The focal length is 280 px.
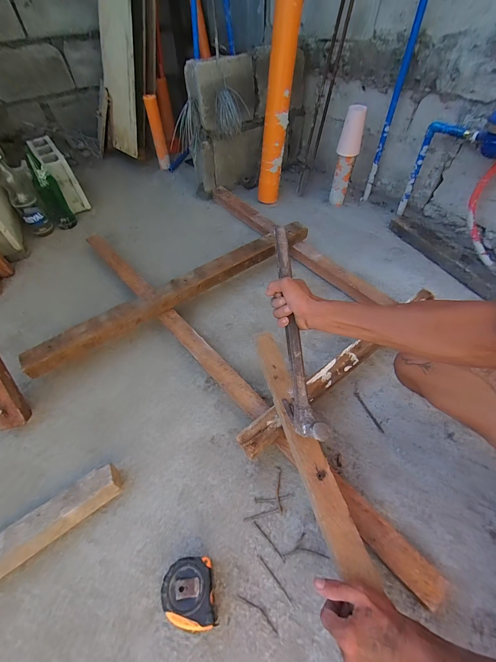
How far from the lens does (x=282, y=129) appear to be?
3.305ft

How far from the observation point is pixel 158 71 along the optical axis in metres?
1.446

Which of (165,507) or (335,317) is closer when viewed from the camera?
(335,317)

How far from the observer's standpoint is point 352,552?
397 millimetres

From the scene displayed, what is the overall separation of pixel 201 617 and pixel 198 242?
1044 millimetres

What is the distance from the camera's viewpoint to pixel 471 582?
1.485 feet

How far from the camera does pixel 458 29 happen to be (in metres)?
0.750

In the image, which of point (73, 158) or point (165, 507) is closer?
point (165, 507)

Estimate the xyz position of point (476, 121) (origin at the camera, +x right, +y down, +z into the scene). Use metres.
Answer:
(0.641, -0.586, 0.783)

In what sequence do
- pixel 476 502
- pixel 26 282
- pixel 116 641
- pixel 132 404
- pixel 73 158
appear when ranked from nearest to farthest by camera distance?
pixel 116 641 < pixel 476 502 < pixel 132 404 < pixel 26 282 < pixel 73 158

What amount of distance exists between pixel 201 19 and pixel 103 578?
2.017 meters

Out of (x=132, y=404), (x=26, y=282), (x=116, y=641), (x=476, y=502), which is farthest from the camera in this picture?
(x=26, y=282)

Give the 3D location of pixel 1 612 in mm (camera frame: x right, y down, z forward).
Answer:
(-395, 450, 447)

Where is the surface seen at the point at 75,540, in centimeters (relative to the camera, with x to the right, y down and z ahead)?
(-30.9, 37.5, 50.0)

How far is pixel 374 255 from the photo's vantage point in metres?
0.972

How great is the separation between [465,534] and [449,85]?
1.133m

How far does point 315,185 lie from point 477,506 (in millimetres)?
1263

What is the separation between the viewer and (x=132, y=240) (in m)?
1.124

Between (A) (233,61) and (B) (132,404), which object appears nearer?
(B) (132,404)

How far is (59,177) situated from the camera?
114.5cm

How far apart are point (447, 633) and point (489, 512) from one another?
205mm

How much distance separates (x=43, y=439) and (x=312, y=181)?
1389mm

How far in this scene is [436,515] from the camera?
19.99 inches
